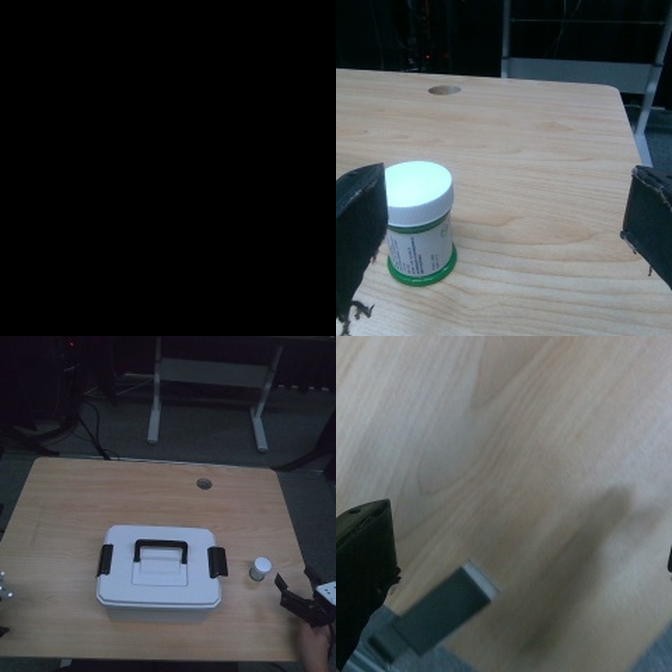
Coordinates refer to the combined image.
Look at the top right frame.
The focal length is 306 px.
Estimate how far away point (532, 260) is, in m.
0.17
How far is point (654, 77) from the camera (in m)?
1.34
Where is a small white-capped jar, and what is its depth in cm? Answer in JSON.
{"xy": [419, 223], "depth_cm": 13.9}
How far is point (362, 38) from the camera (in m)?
1.78
